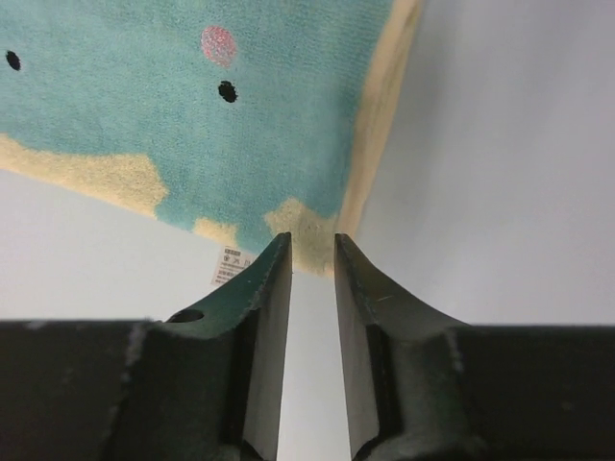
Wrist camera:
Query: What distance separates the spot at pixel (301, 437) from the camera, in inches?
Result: 8.9 inches.
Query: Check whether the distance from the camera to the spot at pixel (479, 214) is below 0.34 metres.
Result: Yes.
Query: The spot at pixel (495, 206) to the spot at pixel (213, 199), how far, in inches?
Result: 5.1 inches.
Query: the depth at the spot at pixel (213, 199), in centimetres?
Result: 18.0 centimetres.
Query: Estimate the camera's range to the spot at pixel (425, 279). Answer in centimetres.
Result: 17.1 centimetres.
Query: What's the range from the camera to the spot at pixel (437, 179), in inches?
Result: 6.1 inches.
